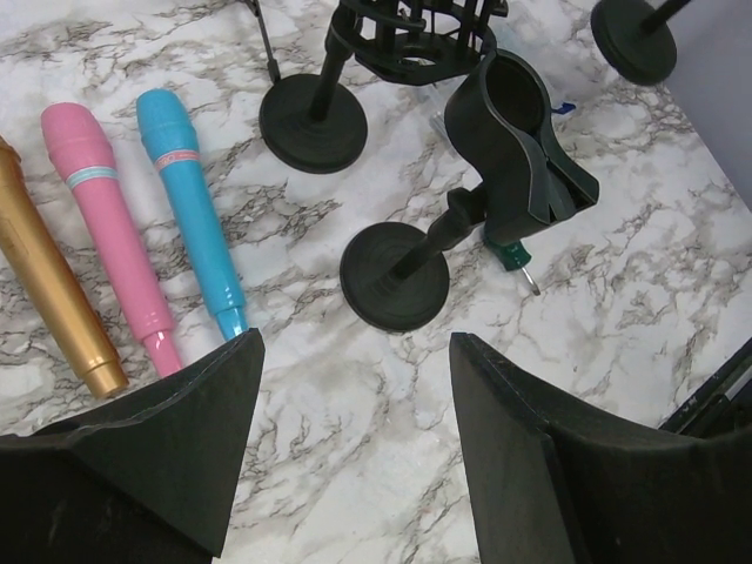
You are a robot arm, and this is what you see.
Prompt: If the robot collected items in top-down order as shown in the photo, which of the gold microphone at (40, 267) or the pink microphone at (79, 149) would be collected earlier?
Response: the pink microphone

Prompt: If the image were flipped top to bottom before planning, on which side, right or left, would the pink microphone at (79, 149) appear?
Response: left

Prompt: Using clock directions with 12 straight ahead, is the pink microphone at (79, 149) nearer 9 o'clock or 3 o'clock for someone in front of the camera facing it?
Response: 3 o'clock

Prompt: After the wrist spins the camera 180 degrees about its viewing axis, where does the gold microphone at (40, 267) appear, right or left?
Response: right

